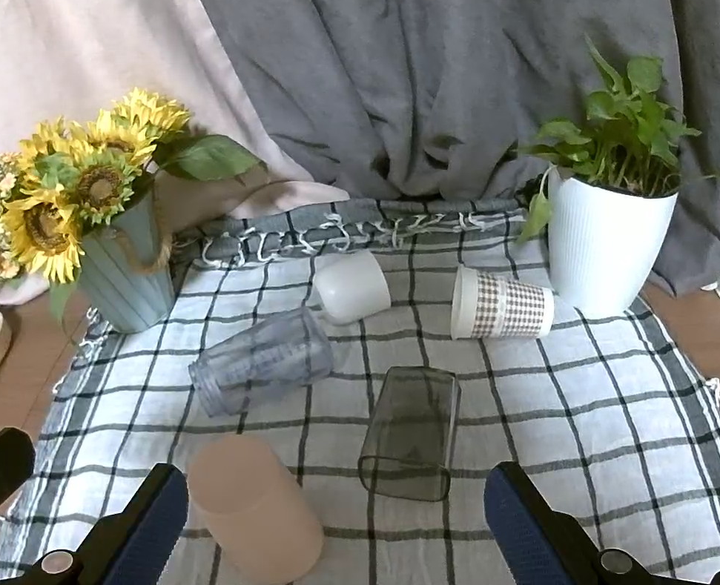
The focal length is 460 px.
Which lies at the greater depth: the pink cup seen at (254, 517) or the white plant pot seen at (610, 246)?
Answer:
the white plant pot
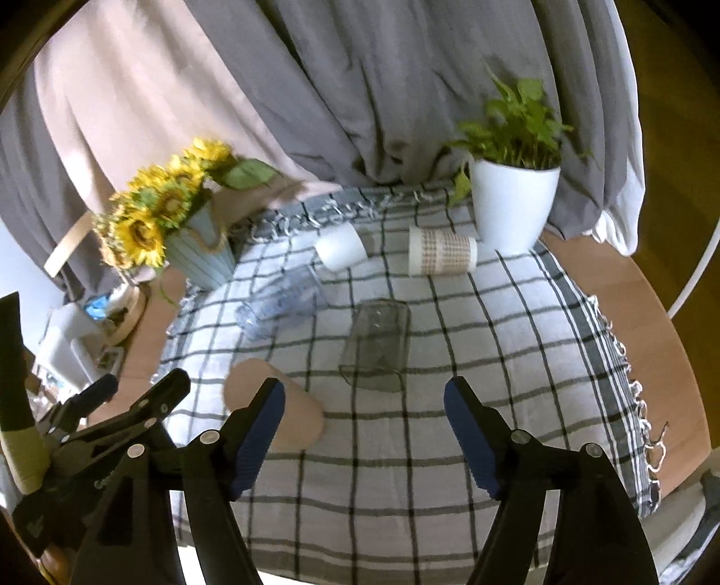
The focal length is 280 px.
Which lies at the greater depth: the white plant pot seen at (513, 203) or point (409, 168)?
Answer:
point (409, 168)
